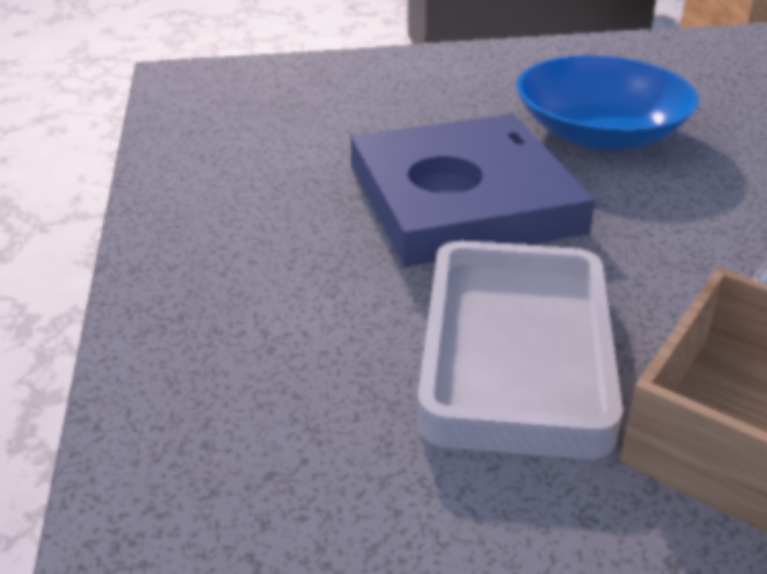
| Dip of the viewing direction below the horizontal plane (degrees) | 37° |
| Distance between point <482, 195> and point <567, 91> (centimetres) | 15 cm |
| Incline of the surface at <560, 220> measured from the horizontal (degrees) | 90° |
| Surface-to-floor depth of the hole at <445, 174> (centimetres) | 1 cm |
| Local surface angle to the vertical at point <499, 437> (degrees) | 0° |
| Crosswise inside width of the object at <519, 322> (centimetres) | 6 cm |
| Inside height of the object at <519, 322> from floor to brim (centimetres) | 1 cm |
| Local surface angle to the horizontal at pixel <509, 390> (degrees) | 0° |
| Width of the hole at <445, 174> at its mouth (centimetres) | 4 cm |
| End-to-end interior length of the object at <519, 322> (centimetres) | 10 cm |
